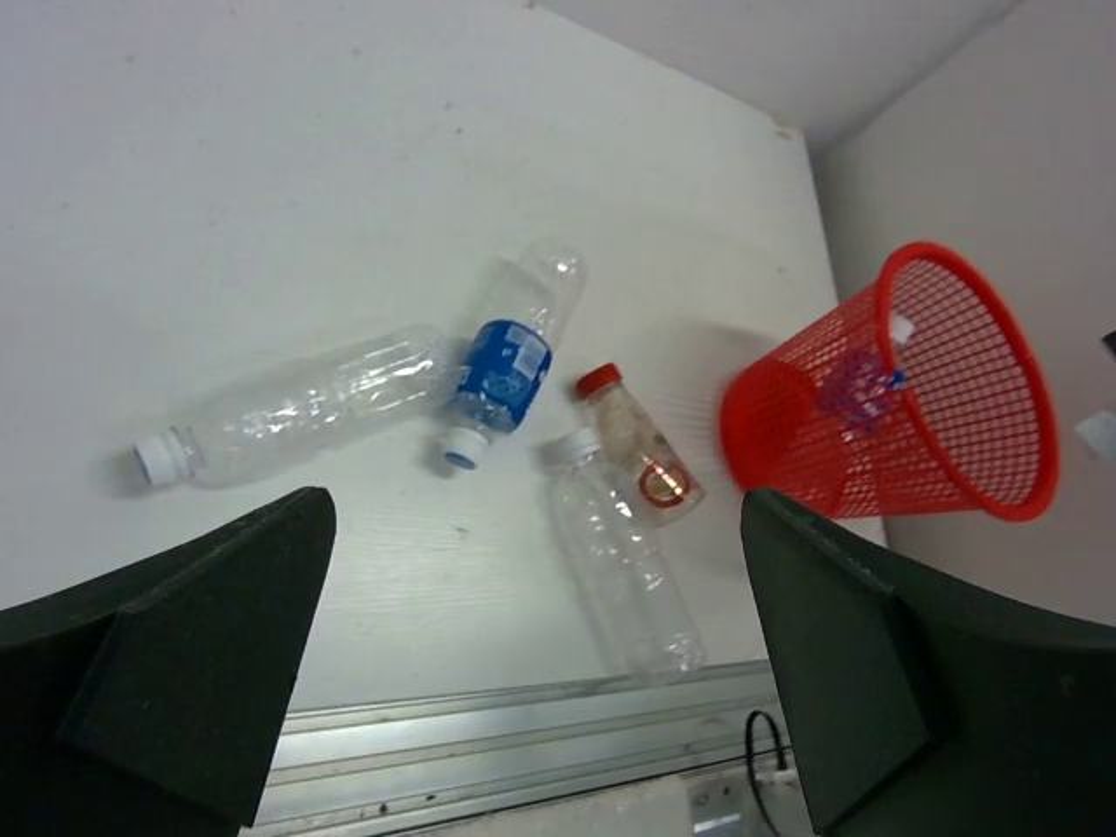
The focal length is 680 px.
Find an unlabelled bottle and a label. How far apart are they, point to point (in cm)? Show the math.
Unlabelled bottle: pixel (625, 576), depth ≈ 57.9 cm
Label: pixel (510, 358), depth ≈ 51.0 cm
Difference in the image plane ≈ 20.0 cm
Depth difference = 57.9 - 51.0 = 6.9 cm
Total distance = √(difference in the image plane² + depth difference²) = √(20.0² + 6.9²) = 21.2 cm
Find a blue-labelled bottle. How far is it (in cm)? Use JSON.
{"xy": [536, 288], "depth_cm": 57.9}
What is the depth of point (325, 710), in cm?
43.3
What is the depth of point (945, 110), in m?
0.84
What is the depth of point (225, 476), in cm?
44.0
